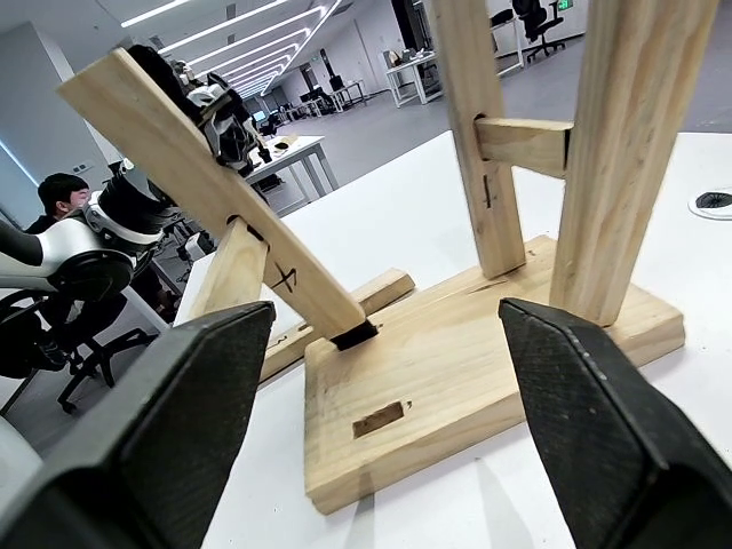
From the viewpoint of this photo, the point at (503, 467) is 7.6 in away.
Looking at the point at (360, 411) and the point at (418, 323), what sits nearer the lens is the point at (360, 411).
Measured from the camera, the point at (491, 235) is 10.5 in away.
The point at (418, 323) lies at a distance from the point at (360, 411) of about 3.4 in.
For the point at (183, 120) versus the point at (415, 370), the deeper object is the point at (415, 370).
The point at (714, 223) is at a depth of 10.8 in.
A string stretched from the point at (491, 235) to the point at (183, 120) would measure 8.5 in.
